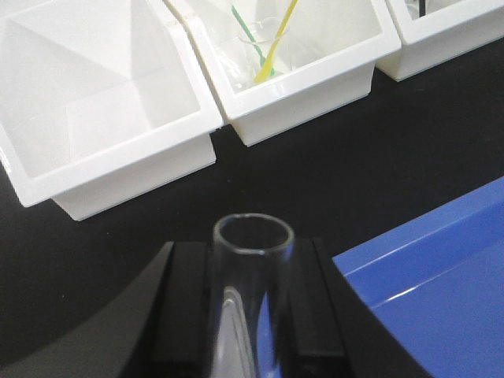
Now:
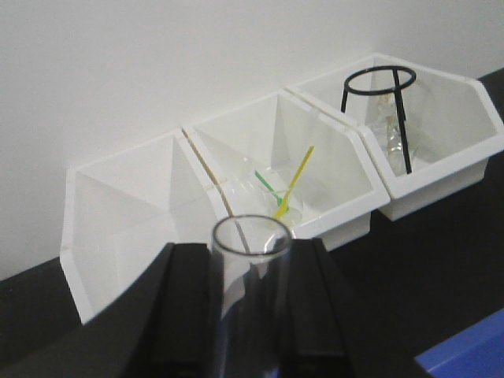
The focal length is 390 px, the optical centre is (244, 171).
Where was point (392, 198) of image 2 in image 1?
[404, 44]
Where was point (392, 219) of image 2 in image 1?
[398, 78]
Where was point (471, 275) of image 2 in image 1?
[491, 133]
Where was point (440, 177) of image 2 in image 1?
[464, 19]
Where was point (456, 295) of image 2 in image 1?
[472, 156]
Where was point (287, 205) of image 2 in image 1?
[272, 68]
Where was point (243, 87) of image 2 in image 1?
out of view
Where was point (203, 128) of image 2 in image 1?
out of view
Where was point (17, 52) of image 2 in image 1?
out of view
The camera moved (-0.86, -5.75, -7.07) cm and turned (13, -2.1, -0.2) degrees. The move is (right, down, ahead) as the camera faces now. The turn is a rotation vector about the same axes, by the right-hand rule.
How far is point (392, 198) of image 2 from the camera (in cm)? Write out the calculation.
Match in image 1: (404, 44)
Lens distortion: small
Corrected for the turn = (404, 44) rotated by (-13, 2.1, 0.2) degrees = (413, 136)
Disparity in y = 136 - 198 = -62 px
Pixels from centre = 136 - 171 = -35 px
Depth = (focal length * move down - pixels from centre * move ahead) / disparity = (390 * (-5.75) - (-35) * (-7.07)) / (-62) = (-2242.5 - 247.45) / (-62) = -2489.95 / (-62) = 40.2 cm
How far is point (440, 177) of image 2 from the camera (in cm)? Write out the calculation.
Match in image 1: (464, 19)
Lens distortion: small
Corrected for the turn = (464, 19) rotated by (-13, 2.1, 0.2) degrees = (470, 113)
Disparity in y = 113 - 177 = -64 px
Pixels from centre = 113 - 171 = -58 px
Depth = (focal length * move down - pixels from centre * move ahead) / disparity = (390 * (-5.75) - (-58) * (-7.07)) / (-64) = (-2242.5 - 410.06) / (-64) = -2652.56 / (-64) = 41.4 cm
